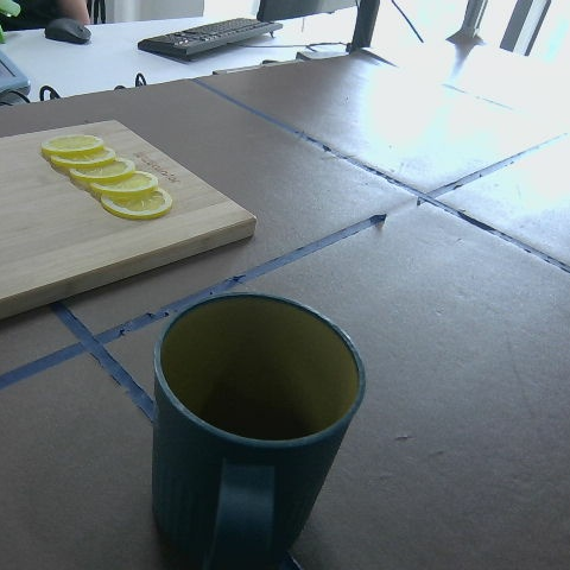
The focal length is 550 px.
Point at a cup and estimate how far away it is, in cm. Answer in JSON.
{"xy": [259, 377], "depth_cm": 26.4}
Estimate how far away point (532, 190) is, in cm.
61.8
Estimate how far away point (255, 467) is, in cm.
18.5
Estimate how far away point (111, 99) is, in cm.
70.3
